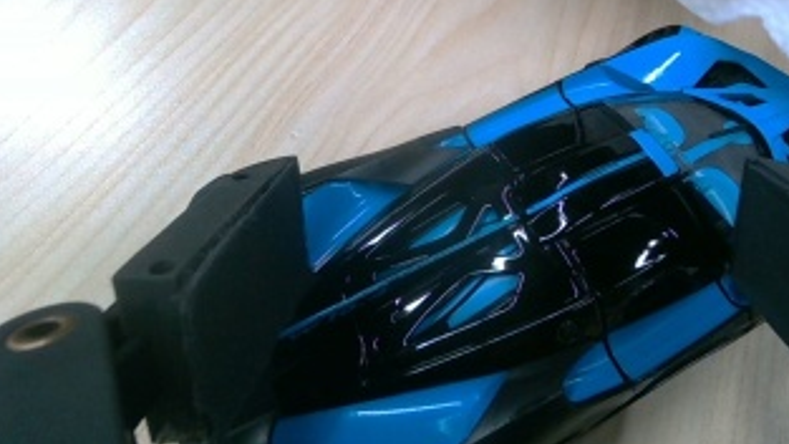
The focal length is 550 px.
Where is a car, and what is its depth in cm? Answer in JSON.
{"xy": [520, 291], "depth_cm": 9.1}
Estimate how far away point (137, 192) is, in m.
0.138
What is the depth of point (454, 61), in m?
0.165
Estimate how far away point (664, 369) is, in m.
0.094
